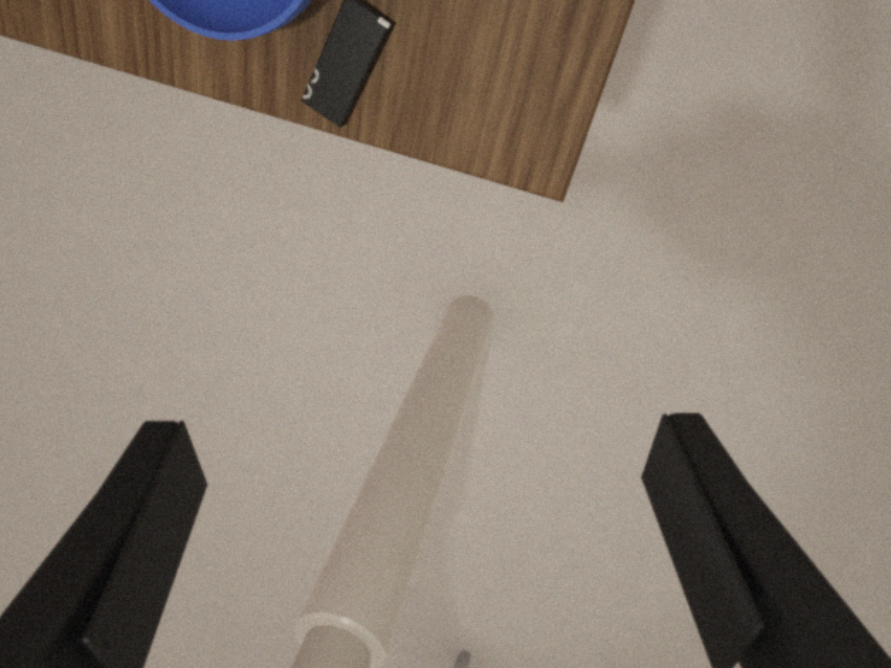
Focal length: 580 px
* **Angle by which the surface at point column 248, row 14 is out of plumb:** 33°
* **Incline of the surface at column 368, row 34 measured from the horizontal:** 0°
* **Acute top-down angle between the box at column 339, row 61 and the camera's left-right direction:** 58°
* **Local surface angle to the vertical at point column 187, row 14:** 8°
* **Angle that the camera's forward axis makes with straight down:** 33°
